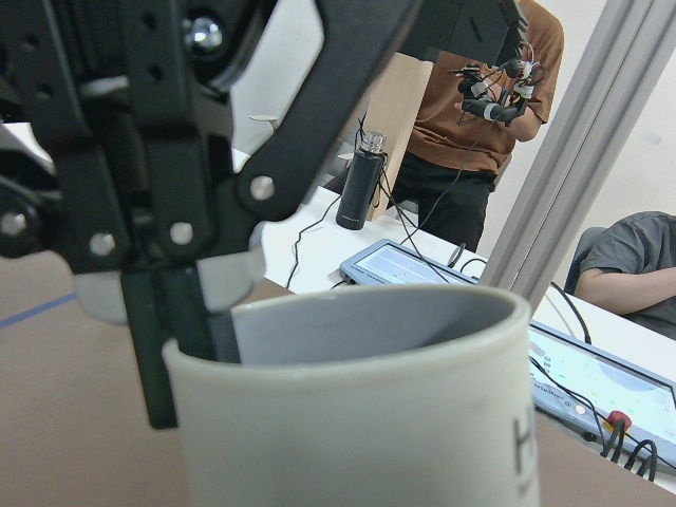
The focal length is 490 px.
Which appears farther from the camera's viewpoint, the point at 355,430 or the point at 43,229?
the point at 43,229

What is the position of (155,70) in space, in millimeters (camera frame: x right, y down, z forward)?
(-37, -37, 99)

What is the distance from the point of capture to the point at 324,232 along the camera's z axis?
110.7 centimetres

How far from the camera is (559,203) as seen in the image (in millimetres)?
442

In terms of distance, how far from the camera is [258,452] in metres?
0.092

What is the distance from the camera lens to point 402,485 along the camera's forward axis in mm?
84

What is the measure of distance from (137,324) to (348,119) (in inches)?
2.69

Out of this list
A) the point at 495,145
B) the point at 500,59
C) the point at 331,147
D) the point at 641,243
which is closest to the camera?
the point at 331,147

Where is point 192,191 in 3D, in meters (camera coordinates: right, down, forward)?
(-0.032, -0.013, 0.107)

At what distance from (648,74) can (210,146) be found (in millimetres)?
406

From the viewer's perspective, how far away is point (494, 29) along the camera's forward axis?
99.0 cm

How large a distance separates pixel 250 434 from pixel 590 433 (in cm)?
73.7

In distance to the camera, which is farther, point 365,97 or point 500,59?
point 500,59

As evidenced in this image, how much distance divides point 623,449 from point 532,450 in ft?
2.342

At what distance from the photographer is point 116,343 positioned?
0.482m

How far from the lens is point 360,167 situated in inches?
43.65

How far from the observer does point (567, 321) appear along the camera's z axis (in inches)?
40.46

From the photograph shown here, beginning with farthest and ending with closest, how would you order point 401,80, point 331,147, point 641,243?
1. point 641,243
2. point 401,80
3. point 331,147

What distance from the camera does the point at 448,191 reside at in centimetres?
152.5

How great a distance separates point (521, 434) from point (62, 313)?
51.5cm

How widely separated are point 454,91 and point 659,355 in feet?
3.090

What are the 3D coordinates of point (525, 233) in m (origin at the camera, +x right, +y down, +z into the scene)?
(0.176, -0.017, 0.463)

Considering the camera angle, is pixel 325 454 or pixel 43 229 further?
pixel 43 229
